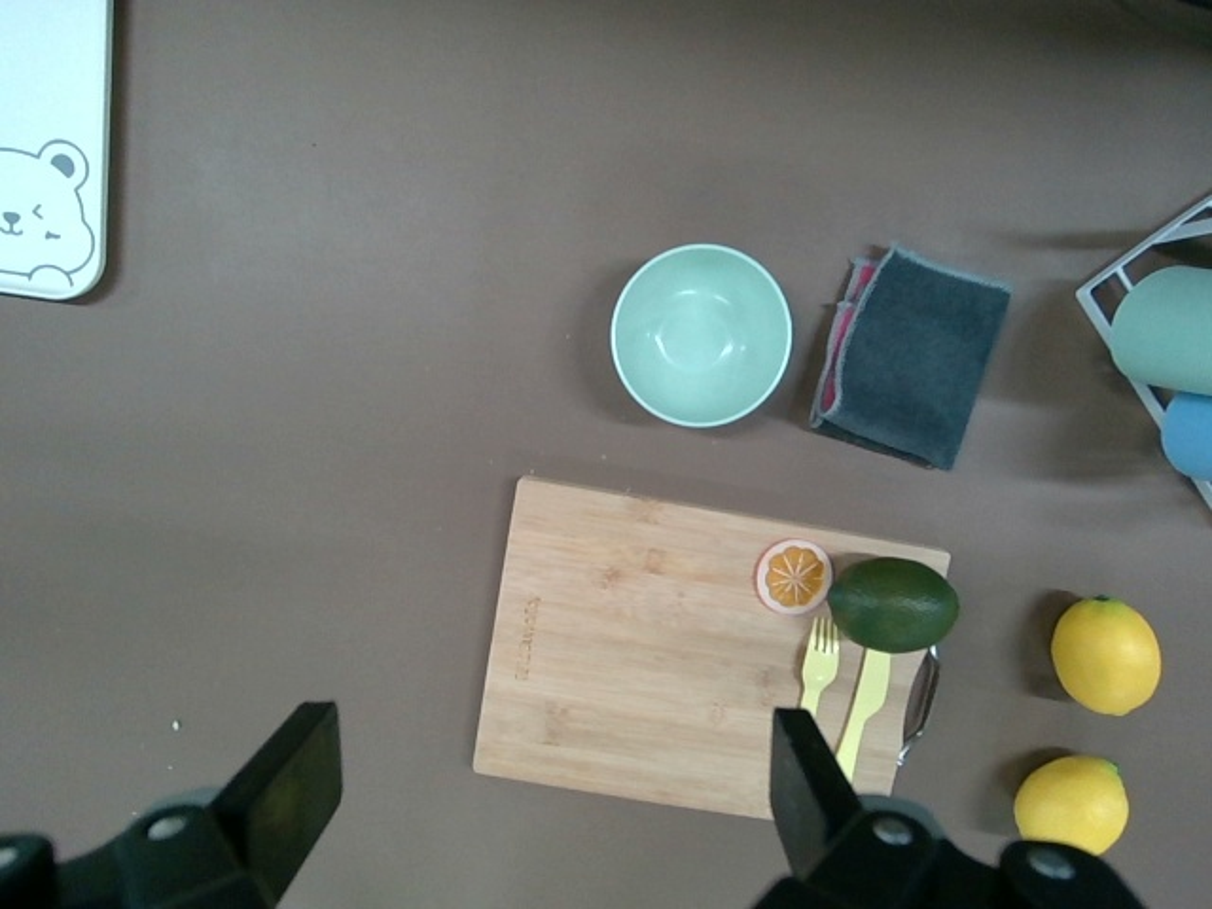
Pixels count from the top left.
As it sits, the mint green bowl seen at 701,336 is 4.7cm tall.
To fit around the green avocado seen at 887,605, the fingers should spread 8.6cm.
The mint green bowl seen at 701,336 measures 12.0cm across.
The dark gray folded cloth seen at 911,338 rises 4.1cm from the table.
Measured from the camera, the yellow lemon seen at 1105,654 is 51.7cm away.
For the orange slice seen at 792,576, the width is 5.8cm.
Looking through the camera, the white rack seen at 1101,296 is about 53.0cm away.
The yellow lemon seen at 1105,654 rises 5.8cm from the table.
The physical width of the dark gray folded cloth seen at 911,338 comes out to 11.5cm.
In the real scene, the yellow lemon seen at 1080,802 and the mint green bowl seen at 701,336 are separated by 44.2cm, point to point.
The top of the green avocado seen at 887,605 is 7.4cm above the table.
